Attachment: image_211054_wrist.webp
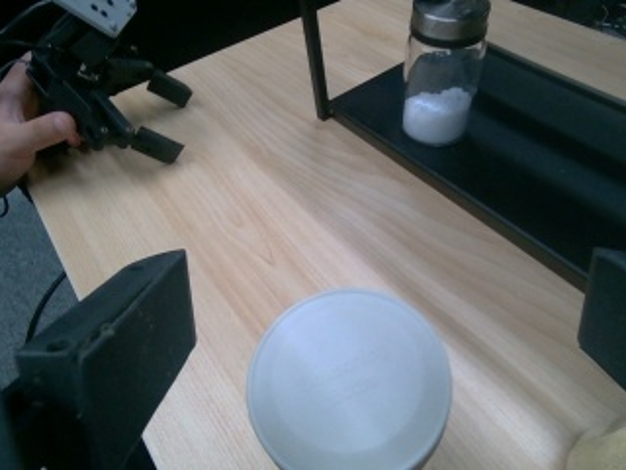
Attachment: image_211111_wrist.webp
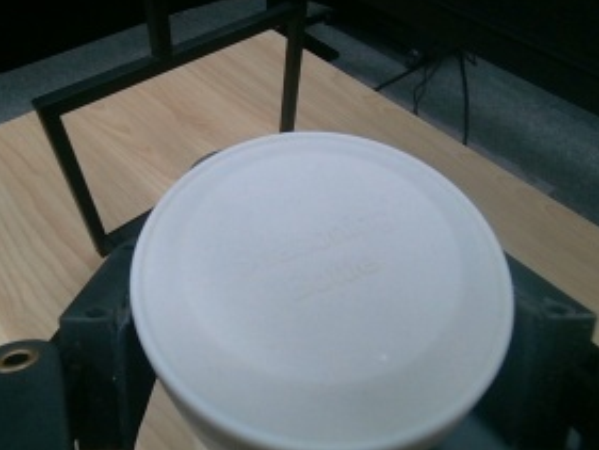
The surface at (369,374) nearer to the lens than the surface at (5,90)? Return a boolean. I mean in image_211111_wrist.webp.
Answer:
True
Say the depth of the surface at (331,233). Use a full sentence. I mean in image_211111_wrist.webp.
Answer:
The camera is separated from the surface at (331,233) by 0.075 m.
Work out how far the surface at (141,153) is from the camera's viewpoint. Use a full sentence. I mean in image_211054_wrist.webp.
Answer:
The distance from the camera to the surface at (141,153) comes out to 0.388 m.
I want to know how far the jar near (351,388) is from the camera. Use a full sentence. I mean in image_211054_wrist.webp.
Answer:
From the lens, the jar near (351,388) is about 0.100 m away.
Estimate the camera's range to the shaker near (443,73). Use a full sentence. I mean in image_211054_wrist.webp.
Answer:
The camera sees the shaker near (443,73) at a depth of 0.287 m.
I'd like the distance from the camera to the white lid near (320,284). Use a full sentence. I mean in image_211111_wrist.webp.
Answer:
In camera coordinates, the white lid near (320,284) has a depth of 0.070 m.
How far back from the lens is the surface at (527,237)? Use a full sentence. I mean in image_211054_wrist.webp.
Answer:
Along the camera's viewing axis, the surface at (527,237) is 0.266 m out.
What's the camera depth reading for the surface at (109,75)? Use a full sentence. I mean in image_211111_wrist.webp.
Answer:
The range from the camera to the surface at (109,75) is 0.256 m.
